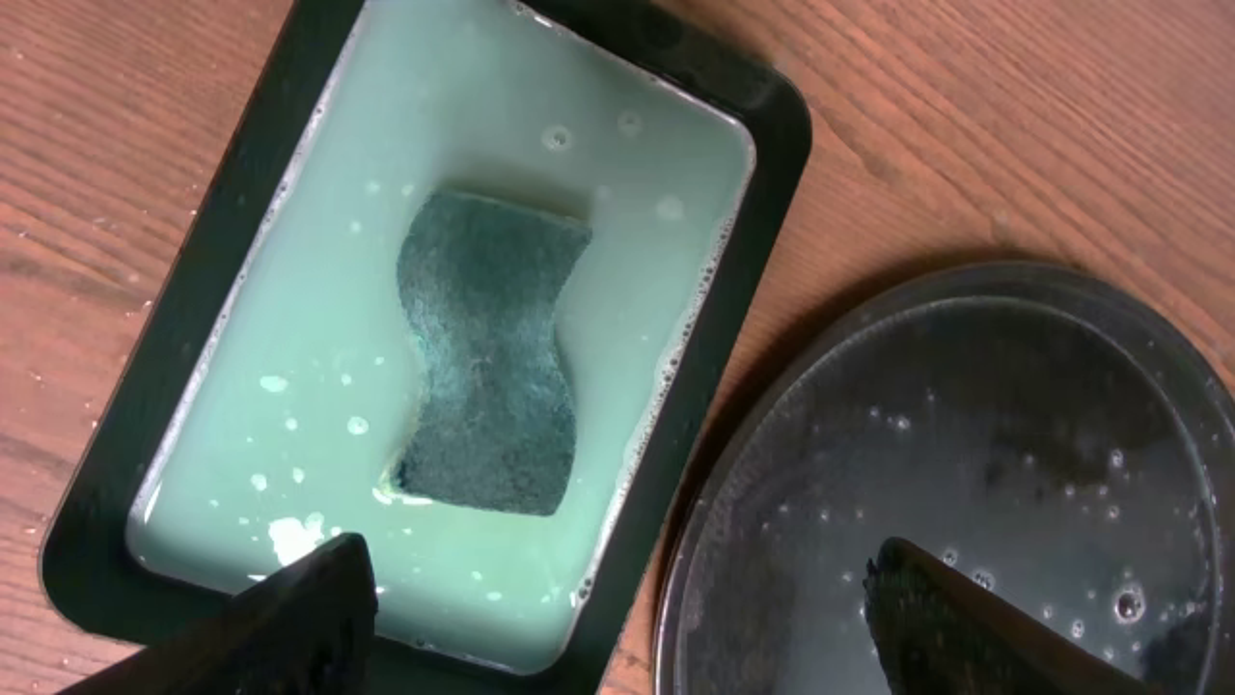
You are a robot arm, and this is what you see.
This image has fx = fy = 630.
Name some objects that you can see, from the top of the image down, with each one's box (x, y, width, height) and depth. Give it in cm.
black rectangular tray: [41, 0, 769, 695]; 20.9 cm
green sponge: [392, 189, 198, 326]; 22.7 cm
black round plate: [656, 264, 579, 431]; 32.7 cm

